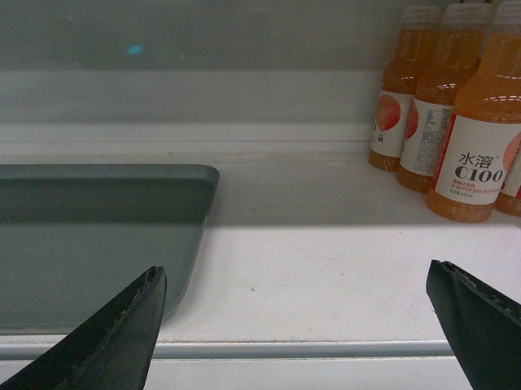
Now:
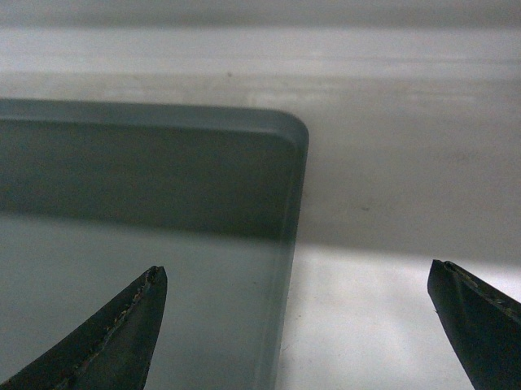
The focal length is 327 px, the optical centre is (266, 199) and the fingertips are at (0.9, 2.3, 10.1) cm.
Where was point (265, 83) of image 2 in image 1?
[195, 156]
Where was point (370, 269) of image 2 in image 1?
[253, 232]
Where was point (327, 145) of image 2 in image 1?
[231, 183]
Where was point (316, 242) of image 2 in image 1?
[222, 223]
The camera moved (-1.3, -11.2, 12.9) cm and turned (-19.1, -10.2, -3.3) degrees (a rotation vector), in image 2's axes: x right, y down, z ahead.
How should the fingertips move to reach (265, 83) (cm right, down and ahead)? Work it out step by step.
In image 1: (195, 156)
Lens distortion: small
Corrected for the turn = (195, 156) rotated by (19.1, 10.2, 3.3) degrees = (257, 35)
Shift in y = 35 - 83 = -48 px
Pixels from centre = 35 - 199 = -164 px
Depth = (focal length * move down - pixels from centre * move ahead) / shift = (327 * (-11.2) - (-164) * 12.9) / (-48) = (-3662.4 - (-2115.6)) / (-48) = -1546.8 / (-48) = 32.2 cm
Right of the camera ≈ 0.0 cm
Down from the camera ≈ -11.5 cm
Offset = (right, down, depth) - fingertips = (0.0, -11.5, 32.2) - (0.9, 2.3, 10.1) = (-0.9, -13.8, 22.1) cm
Between the fingers? no
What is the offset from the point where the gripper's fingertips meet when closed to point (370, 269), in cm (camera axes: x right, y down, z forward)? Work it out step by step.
In image 1: (253, 232)
Lens distortion: small
Corrected for the turn = (253, 232) rotated by (19.1, 10.2, 3.3) degrees = (314, 122)
Shift in y = 122 - 269 = -147 px
Pixels from centre = 122 - 199 = -77 px
Depth = (focal length * move down - pixels from centre * move ahead) / shift = (327 * (-11.2) - (-77) * 12.9) / (-147) = (-3662.4 - (-993.3)) / (-147) = -2669.1 / (-147) = 18.2 cm
Right of the camera = (x - centre x) * depth / focal length = (370 - 266) * 18.2 / 327 = 5.8 cm
Down from the camera = (y - centre y) * depth / focal length = (269 - 199) * 18.2 / 327 = 3.9 cm
Offset = (right, down, depth) - fingertips = (5.8, 3.9, 18.2) - (0.9, 2.3, 10.1) = (4.9, 1.6, 8.1) cm
Between the fingers? no
